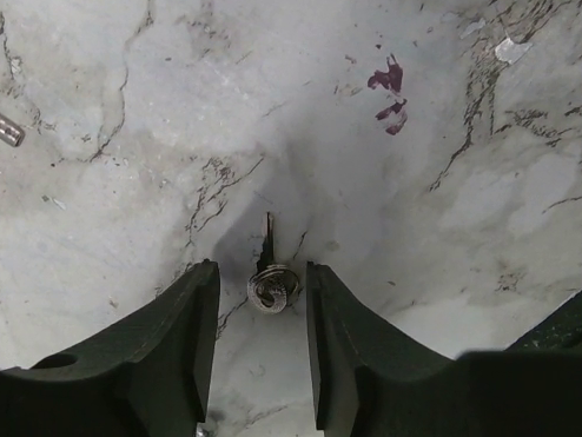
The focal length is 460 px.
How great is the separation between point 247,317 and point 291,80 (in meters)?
0.082

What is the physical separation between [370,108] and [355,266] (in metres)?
0.051

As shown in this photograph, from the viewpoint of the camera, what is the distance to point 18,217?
156 millimetres

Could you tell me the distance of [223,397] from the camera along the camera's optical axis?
175 millimetres

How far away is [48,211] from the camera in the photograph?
0.155m

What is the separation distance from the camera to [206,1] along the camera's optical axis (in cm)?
12.9

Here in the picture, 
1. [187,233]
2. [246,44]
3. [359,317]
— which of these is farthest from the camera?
[187,233]

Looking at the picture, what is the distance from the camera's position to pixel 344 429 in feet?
0.243

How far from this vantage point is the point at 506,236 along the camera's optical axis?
0.146 m

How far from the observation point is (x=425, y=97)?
13.3 centimetres

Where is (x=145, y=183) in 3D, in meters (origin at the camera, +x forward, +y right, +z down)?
(0.148, -0.047, -0.011)

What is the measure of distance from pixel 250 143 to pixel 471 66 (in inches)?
2.65

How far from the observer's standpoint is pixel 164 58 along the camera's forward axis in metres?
0.135

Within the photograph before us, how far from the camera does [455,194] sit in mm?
142

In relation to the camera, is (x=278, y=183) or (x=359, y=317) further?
(x=278, y=183)

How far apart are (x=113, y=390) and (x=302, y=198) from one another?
0.311 ft

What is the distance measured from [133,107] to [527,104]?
0.116 metres

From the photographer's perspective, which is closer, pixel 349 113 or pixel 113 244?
pixel 349 113

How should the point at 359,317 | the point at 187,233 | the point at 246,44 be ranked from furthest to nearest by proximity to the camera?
1. the point at 187,233
2. the point at 246,44
3. the point at 359,317

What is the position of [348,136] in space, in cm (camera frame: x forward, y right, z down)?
(13.9, 1.7, -2.5)

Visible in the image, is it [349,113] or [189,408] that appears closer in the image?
[189,408]

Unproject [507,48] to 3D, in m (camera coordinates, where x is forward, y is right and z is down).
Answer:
(0.127, 0.060, -0.047)

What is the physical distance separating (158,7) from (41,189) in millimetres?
71
